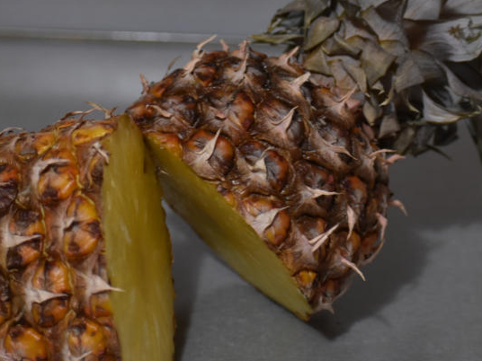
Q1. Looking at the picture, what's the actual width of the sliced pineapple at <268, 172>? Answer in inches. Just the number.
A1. 4.1

